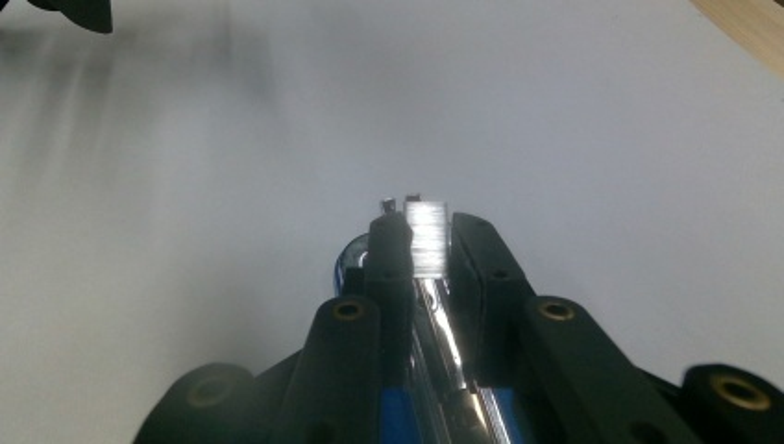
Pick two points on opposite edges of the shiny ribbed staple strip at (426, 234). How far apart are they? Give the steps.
True span ≈ 1.8 cm
Opposite edges: (426, 202), (426, 278)
Span in pixels = 278 - 202 = 76 px
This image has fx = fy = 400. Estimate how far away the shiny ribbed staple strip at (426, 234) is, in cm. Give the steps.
Depth = focal length · true span / span in pixels = 400 · 1.8 / 76 = 9.5 cm
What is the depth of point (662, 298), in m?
0.16
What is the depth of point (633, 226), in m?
0.18
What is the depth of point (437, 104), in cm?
23.0
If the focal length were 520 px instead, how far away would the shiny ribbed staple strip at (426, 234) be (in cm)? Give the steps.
Depth = focal length · true span / span in pixels = 520 · 1.8 / 76 = 12.3 cm
